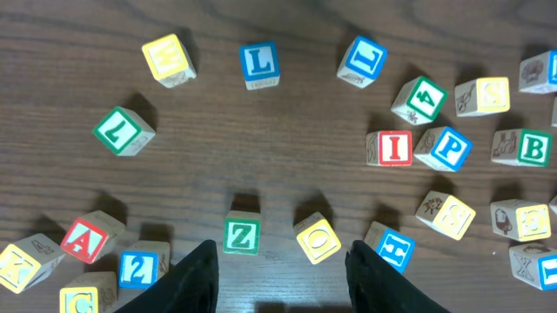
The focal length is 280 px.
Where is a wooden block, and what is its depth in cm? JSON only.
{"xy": [96, 230], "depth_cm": 22.7}
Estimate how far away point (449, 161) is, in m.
0.245
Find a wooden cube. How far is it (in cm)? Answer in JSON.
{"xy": [316, 236], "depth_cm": 23.8}
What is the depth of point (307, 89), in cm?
26.7
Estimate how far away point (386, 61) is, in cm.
27.2
